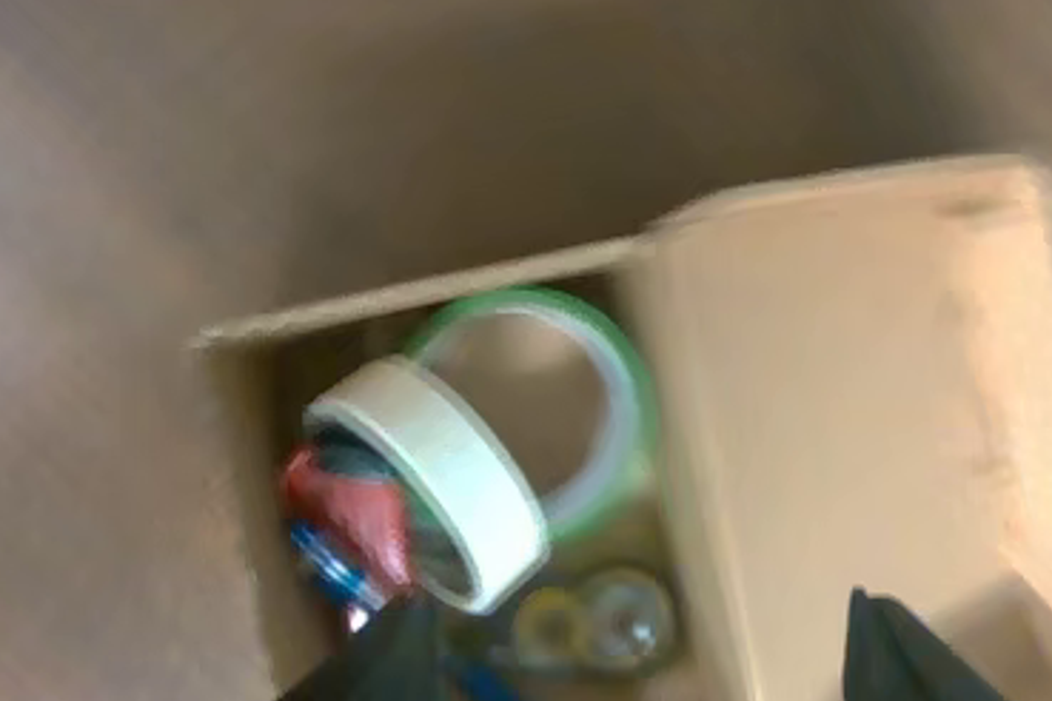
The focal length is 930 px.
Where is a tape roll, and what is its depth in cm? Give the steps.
Location: (392, 403)
Edge pixels: (355, 373), (514, 585)
Size in the image = √((514 - 355)² + (585 - 373)²) = 265 px
Actual size ≈ 8.3 cm
Distance = focal length · actual size / size in the image = 930 · 8.3 / 265 = 29.1 cm
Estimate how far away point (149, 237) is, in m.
0.341
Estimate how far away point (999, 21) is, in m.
0.406
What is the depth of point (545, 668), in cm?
36.3
